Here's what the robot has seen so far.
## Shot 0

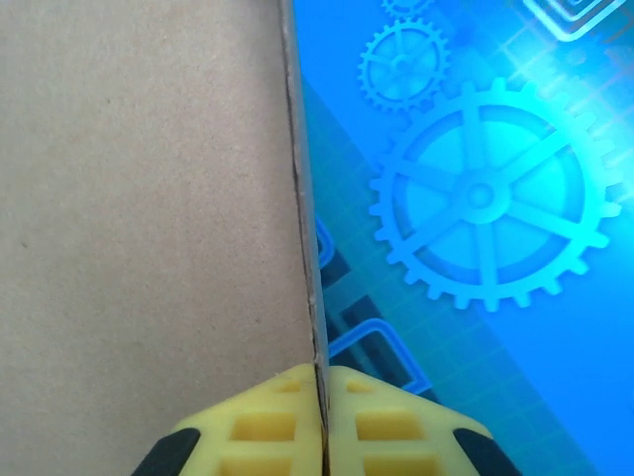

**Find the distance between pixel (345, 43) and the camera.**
559 millimetres

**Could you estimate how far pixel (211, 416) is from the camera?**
69 millimetres

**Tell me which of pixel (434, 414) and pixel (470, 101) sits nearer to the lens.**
pixel (434, 414)

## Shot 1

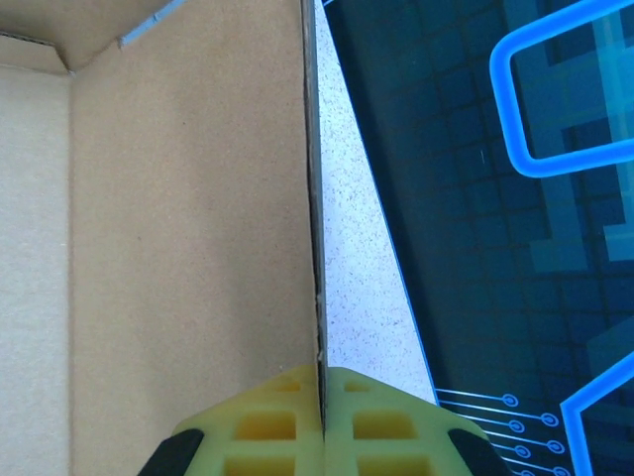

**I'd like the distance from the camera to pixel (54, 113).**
219 millimetres

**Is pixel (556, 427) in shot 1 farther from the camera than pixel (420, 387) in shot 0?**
no

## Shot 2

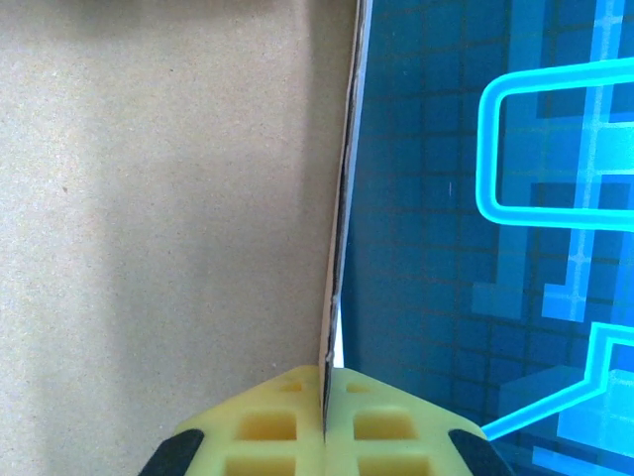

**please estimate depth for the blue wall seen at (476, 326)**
403 millimetres

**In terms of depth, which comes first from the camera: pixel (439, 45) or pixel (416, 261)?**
pixel (439, 45)

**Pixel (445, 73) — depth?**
354 millimetres

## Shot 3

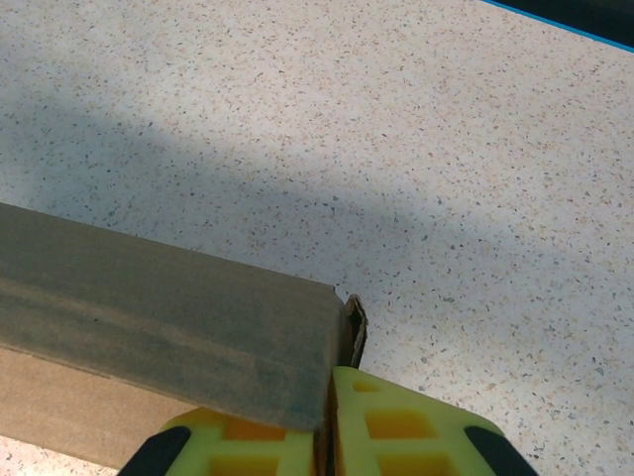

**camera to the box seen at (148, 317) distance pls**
80 millimetres

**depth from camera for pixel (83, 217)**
295 millimetres

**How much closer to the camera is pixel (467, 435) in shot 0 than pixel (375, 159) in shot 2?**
348 millimetres

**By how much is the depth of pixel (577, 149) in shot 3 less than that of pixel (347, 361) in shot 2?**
195 millimetres

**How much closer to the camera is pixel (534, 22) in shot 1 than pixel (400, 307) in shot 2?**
116 millimetres

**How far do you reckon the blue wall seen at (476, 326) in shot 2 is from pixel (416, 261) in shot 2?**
91 millimetres

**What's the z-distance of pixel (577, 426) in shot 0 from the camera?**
447 millimetres

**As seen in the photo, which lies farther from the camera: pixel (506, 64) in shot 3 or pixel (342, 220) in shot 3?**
pixel (506, 64) in shot 3

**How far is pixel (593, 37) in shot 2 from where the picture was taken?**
296 millimetres

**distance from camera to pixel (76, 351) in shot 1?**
214 millimetres

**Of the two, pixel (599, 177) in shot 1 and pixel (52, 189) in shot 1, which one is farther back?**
pixel (599, 177) in shot 1

